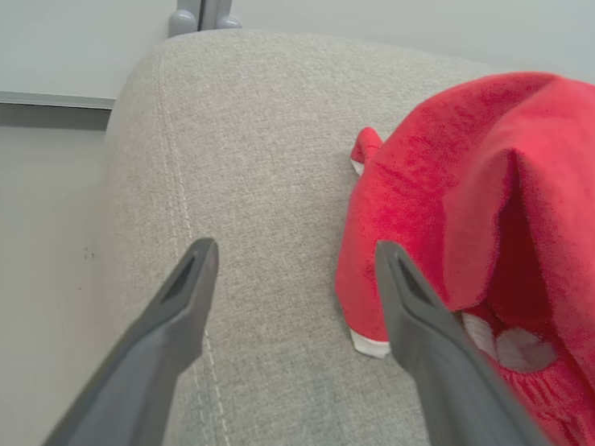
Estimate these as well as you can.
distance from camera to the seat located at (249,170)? 22 cm.
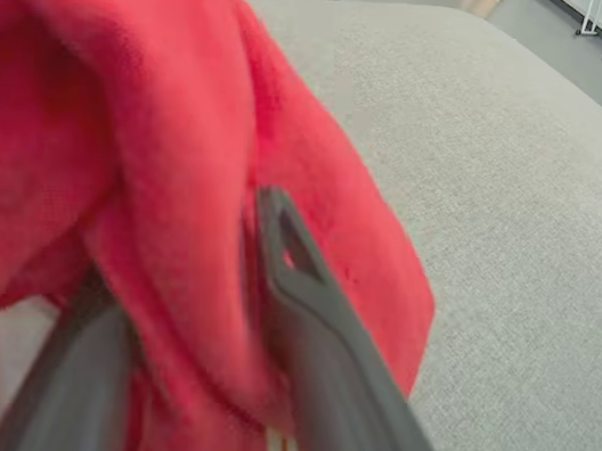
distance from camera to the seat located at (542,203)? 50 cm.
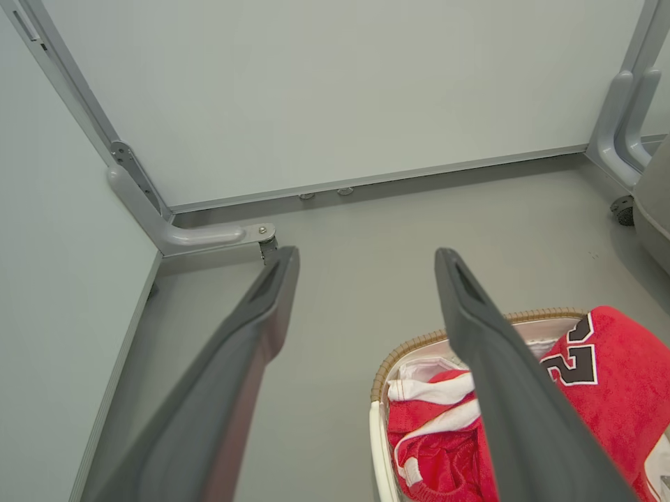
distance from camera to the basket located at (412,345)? 37 cm.
